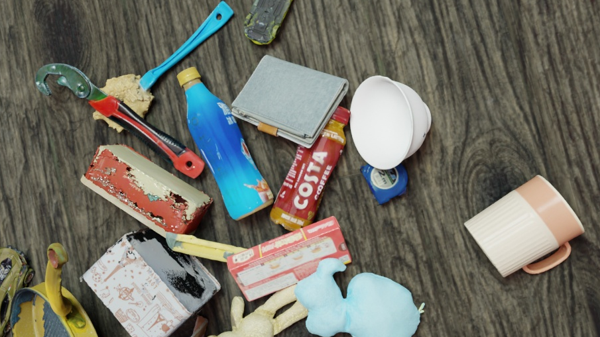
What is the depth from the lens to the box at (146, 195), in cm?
84.8
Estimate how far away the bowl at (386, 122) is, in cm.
77.6
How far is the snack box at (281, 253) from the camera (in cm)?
80.3
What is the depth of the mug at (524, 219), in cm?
74.3
